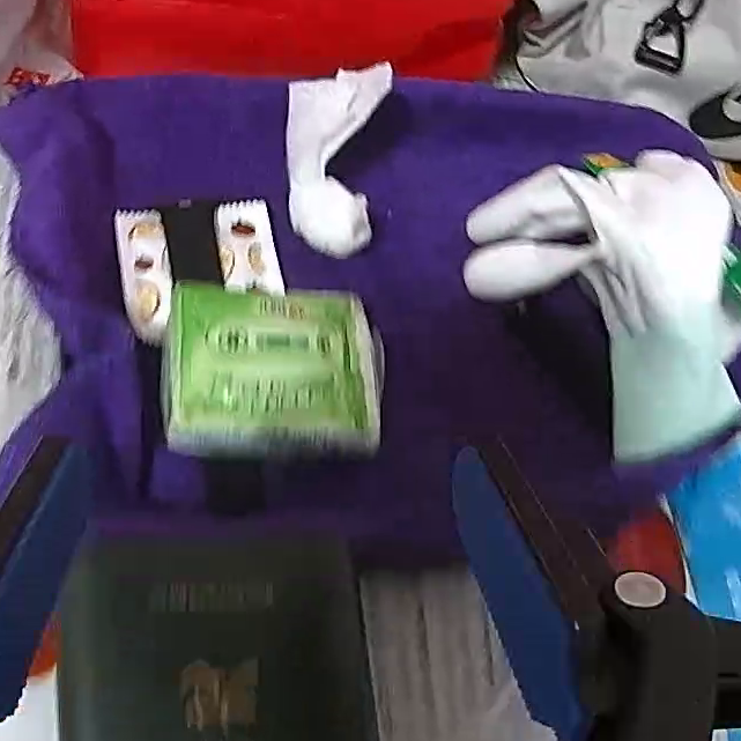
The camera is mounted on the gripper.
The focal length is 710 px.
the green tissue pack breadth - 2.9 inches
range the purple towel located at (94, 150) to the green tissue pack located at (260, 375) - 4.8 inches
